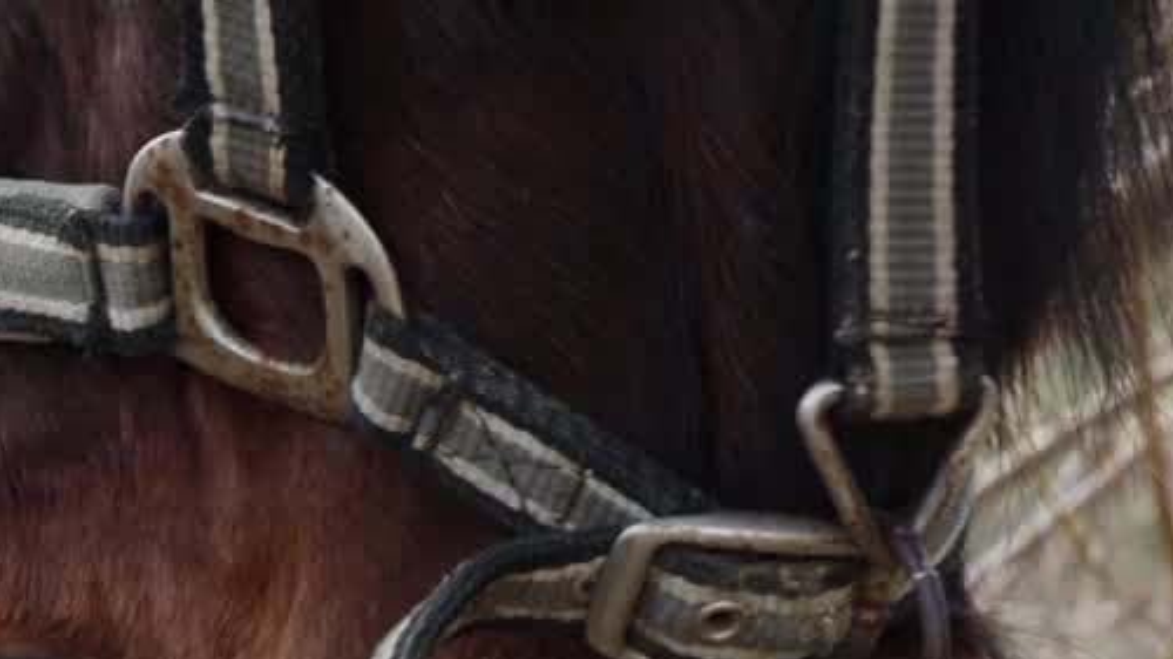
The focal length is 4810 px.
In reality, the halter buckle at pixel (275, 233) is 6 cm wide.
The camera depth at the halter buckle at pixel (275, 233) is 118 cm.
